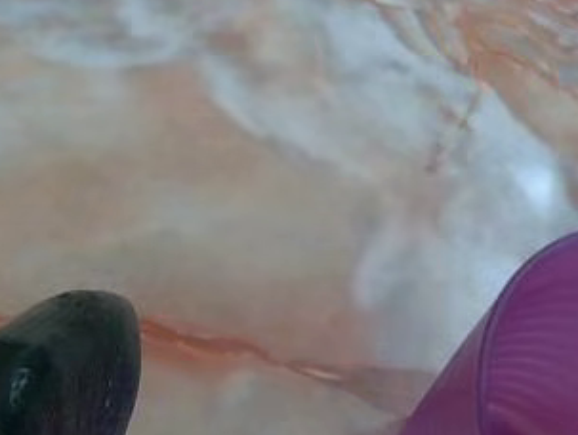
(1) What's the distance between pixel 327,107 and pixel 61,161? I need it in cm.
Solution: 8.5 centimetres
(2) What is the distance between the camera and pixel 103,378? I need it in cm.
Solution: 9.1 centimetres
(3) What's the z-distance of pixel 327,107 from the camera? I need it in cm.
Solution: 25.4 centimetres
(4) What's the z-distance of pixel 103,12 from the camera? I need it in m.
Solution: 0.255 metres
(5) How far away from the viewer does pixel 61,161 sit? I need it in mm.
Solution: 223 millimetres
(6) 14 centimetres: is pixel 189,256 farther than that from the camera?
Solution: Yep
